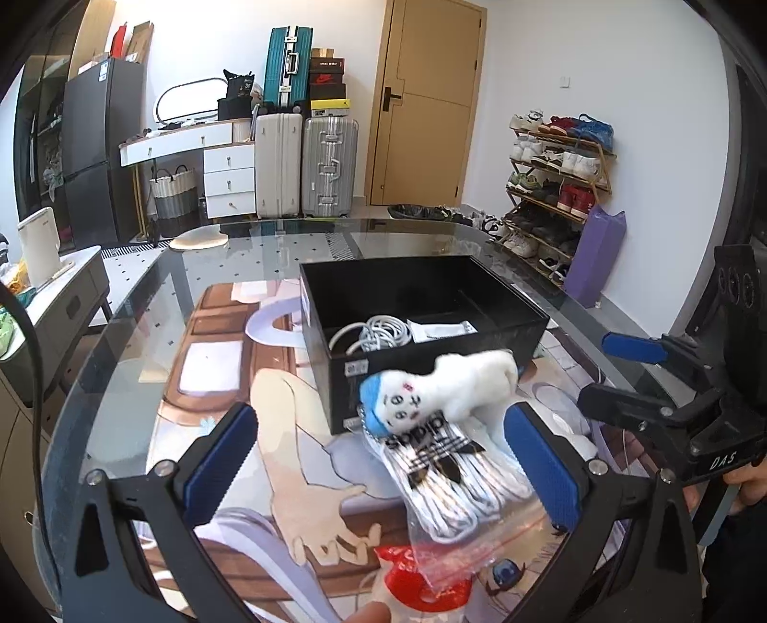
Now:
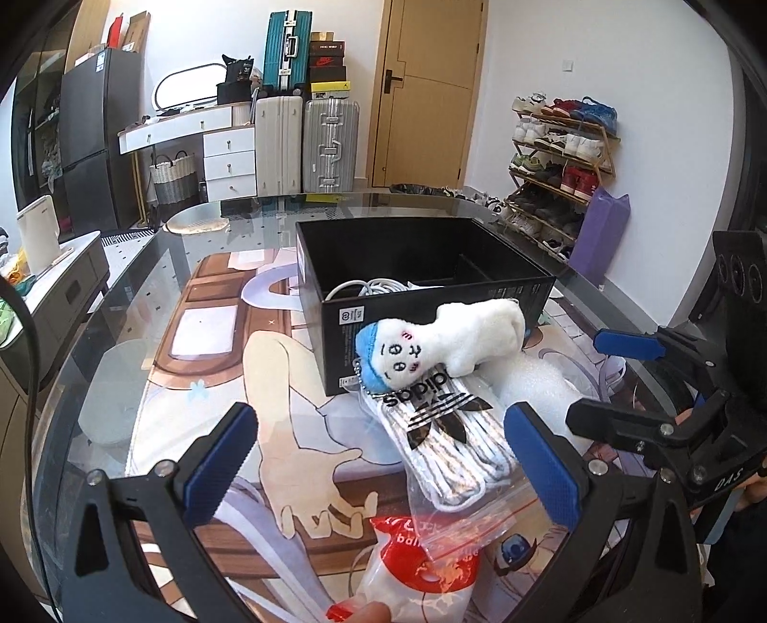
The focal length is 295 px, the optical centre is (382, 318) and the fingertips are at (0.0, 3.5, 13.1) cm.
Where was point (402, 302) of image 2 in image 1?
[403, 354]
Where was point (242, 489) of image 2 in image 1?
[255, 521]
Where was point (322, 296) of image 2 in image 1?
[325, 339]
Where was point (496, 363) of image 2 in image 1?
[491, 407]
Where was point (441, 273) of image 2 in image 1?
[440, 308]
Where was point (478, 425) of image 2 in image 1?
[472, 466]
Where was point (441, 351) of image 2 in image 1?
[439, 401]
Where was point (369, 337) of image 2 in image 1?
[373, 388]
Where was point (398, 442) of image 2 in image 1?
[399, 482]
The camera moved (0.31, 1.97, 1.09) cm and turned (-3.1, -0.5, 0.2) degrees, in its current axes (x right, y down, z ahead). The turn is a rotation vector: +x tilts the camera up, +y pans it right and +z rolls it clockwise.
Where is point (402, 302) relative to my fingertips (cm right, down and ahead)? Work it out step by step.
Match in image 1: (403, 354)
Lens distortion: small
Corrected for the turn = (403, 354) rotated by (3.1, 0.5, -0.2) degrees = (406, 338)
Disparity in y = 338 - 302 = 36 px
Pixels from centre = 338 - 318 = 20 px
Depth = (focal length · move down - pixels from centre · move ahead) / disparity = (295 · 1.97 - 20 · 1.09) / 36 = (581.15 - 21.8) / 36 = 559.35 / 36 = 15.5 cm
Right of the camera = (x - centre x) · depth / focal length = (402 - 382) · 15.5 / 295 = 1.1 cm
Down from the camera = (y - centre y) · depth / focal length = (302 - 318) · 15.5 / 295 = -0.8 cm
From the fingertips = (right, down, depth) - fingertips = (1.1, -0.8, 15.5) - (0.0, 3.5, 13.1) = (1.1, -4.3, 2.4) cm
Between the fingers? no
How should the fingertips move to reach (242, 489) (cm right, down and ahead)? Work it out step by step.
Match in image 1: (255, 521)
Lens distortion: too large to triangulate
Estimated depth ≈ 12.5 cm
Right of the camera ≈ -7.5 cm
Down from the camera ≈ 9.1 cm
From the fingertips = (right, down, depth) - fingertips = (-7.5, 9.1, 12.5) - (0.0, 3.5, 13.1) = (-7.5, 5.6, -0.6) cm
Between the fingers? no
